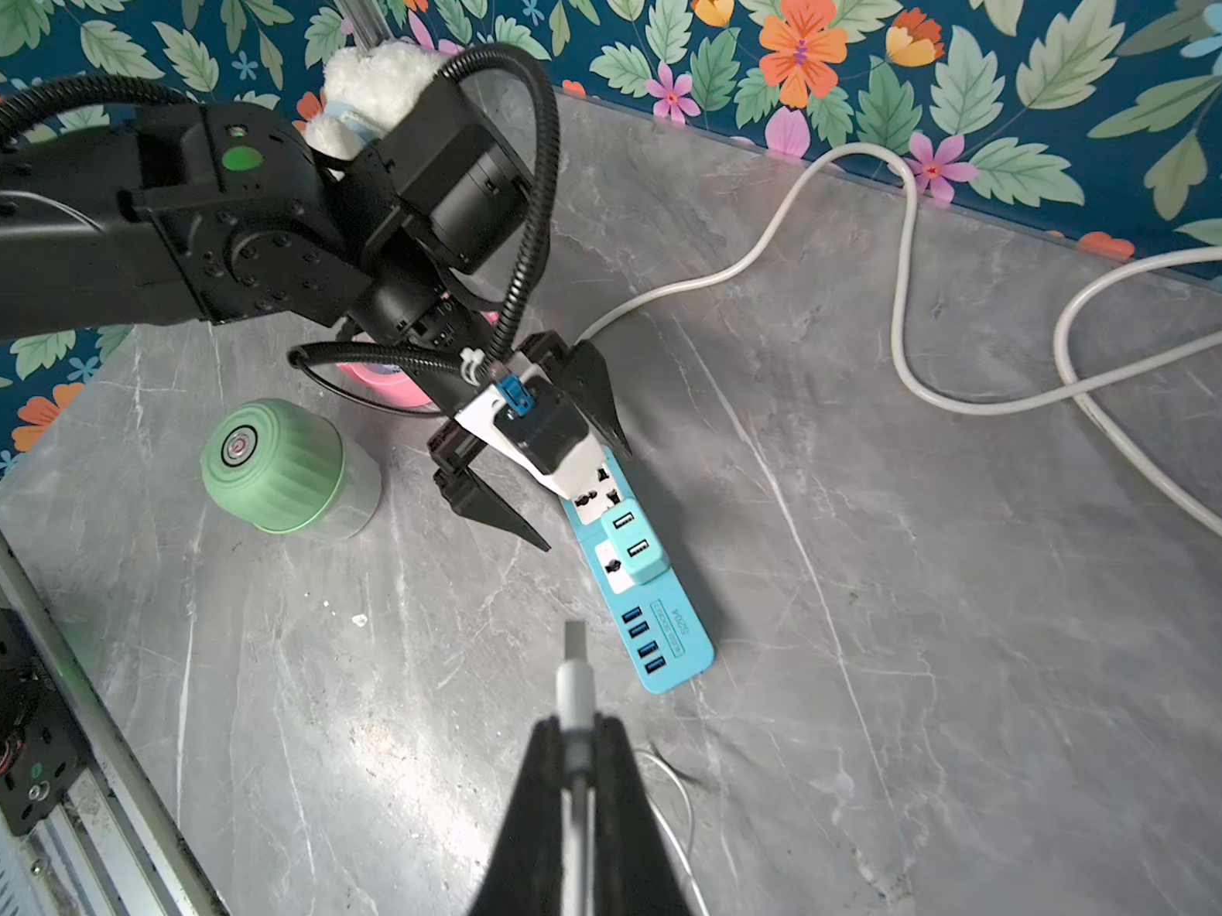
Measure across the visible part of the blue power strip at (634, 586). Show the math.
Real size: about 4.8 cm
Endpoints: (606, 601), (672, 568)
Size in the image = sqrt((672 - 606)^2 + (601 - 568)^2) = 74 px
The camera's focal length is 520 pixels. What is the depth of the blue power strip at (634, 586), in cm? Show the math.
Distance from the camera = focal length * real size / size in the image = 520 * 4.8 / 74 = 33.7 cm
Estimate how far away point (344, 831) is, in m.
0.366
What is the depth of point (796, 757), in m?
0.317
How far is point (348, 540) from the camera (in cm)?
45.0
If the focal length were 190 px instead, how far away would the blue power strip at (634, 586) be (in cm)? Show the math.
Distance from the camera = focal length * real size / size in the image = 190 * 4.8 / 74 = 12.3 cm
